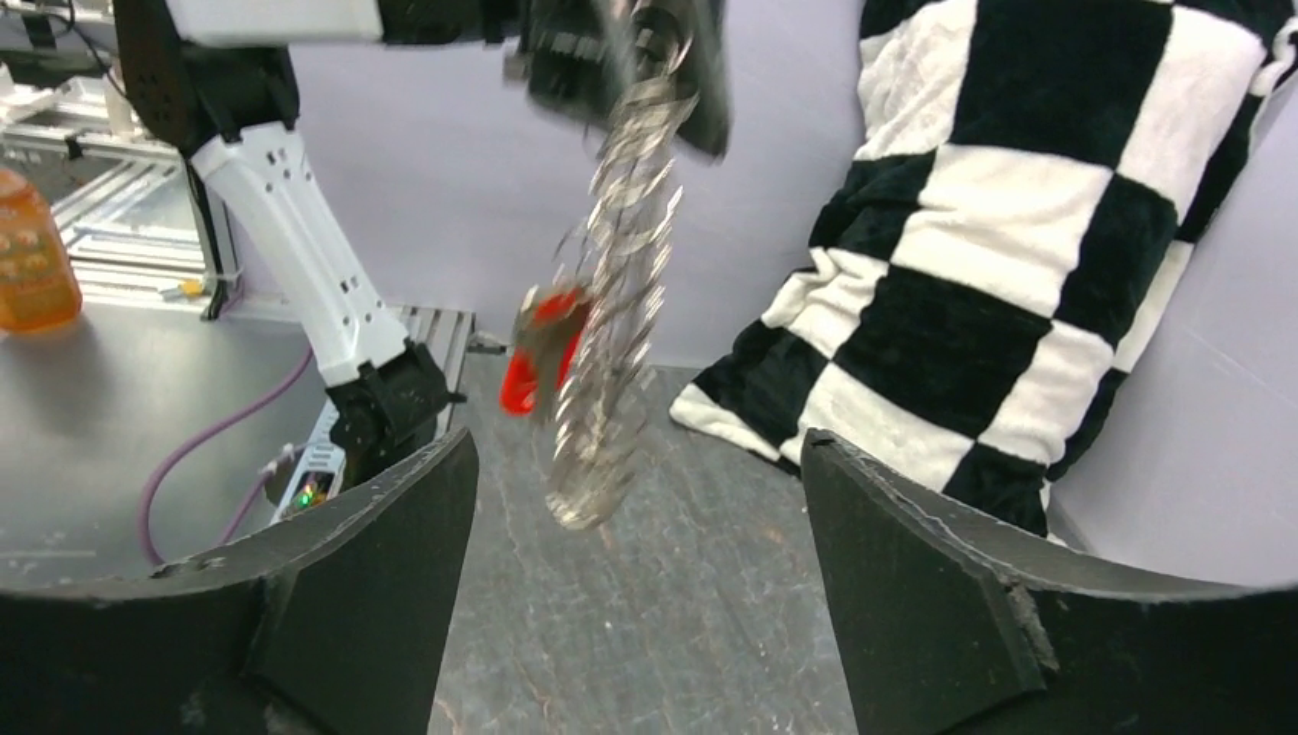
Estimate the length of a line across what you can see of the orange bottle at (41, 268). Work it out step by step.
Actual size ~ 14.2 cm
Edge pixels: (41, 196), (41, 329)
Size in the image = 329 - 196 = 133 px
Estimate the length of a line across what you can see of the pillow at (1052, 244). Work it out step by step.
Actual size ~ 35.5 cm
Edge pixels: (858, 150), (1167, 300)
Size in the image = sqrt((1167 - 858)**2 + (300 - 150)**2) = 343 px
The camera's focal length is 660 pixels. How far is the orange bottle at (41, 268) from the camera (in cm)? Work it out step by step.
Depth = focal length * actual size / size in the image = 660 * 14.2 / 133 = 70.5 cm
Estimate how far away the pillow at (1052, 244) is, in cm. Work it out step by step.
Depth = focal length * actual size / size in the image = 660 * 35.5 / 343 = 68.3 cm
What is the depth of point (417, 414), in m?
0.549
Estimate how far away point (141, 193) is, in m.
0.979
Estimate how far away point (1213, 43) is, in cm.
57.7
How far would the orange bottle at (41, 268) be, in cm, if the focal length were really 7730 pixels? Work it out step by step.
Depth = focal length * actual size / size in the image = 7730 * 14.2 / 133 = 825.3 cm
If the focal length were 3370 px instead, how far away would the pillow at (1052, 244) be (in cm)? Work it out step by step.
Depth = focal length * actual size / size in the image = 3370 * 35.5 / 343 = 348.8 cm
